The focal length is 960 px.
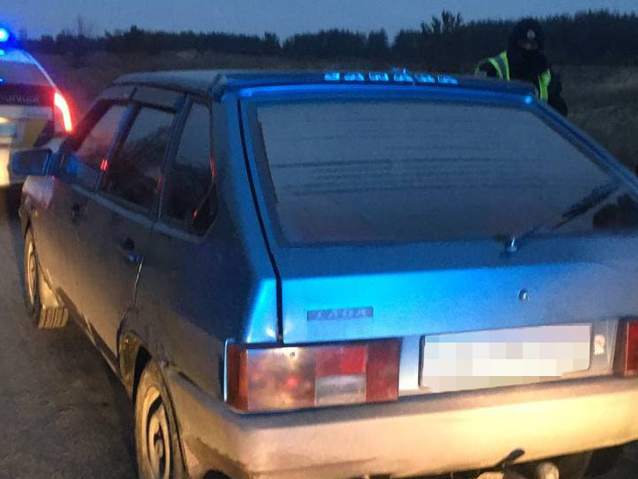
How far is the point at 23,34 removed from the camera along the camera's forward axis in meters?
25.4

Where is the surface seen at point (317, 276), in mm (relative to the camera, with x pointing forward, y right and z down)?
(2567, -5, 97)

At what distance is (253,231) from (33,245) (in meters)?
3.30

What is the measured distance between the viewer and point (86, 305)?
421 cm

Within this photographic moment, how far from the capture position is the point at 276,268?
257cm

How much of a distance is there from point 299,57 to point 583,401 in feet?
184

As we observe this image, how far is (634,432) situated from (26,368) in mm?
3316

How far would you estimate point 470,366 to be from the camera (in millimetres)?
2744

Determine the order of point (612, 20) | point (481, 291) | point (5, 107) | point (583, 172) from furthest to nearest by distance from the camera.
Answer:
point (612, 20) → point (5, 107) → point (583, 172) → point (481, 291)

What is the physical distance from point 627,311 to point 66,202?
9.12ft

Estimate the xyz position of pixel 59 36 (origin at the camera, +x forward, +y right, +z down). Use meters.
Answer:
(62.88, -17.09, -13.35)

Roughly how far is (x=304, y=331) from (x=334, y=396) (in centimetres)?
21

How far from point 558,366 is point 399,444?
1.81 ft

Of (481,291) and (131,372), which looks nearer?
(481,291)

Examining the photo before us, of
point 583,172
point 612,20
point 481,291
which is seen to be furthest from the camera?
point 612,20

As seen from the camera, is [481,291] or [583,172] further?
[583,172]

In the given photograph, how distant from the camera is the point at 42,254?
5.31m

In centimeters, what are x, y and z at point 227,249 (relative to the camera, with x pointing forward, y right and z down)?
(272, -26, 3)

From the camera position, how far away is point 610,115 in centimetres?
2016

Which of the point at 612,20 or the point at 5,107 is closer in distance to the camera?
the point at 5,107

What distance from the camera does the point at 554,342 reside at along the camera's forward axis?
283 centimetres

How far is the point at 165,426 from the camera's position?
10.6 feet

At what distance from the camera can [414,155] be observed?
3235mm
